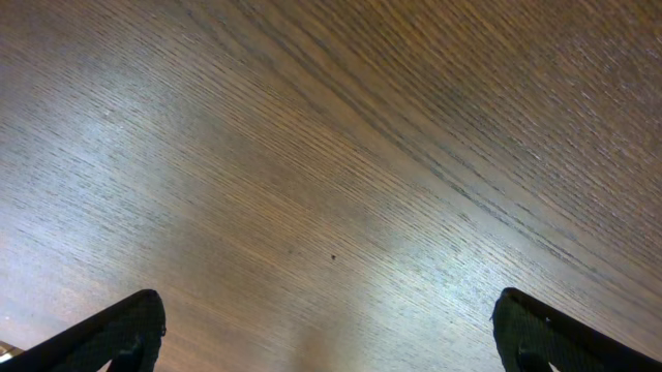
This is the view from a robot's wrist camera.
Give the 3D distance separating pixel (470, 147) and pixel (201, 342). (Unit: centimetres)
around 25.8 cm
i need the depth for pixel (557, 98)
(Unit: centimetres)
around 13.4 cm
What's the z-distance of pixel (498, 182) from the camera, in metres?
around 0.158 m
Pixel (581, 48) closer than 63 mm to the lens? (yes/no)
no
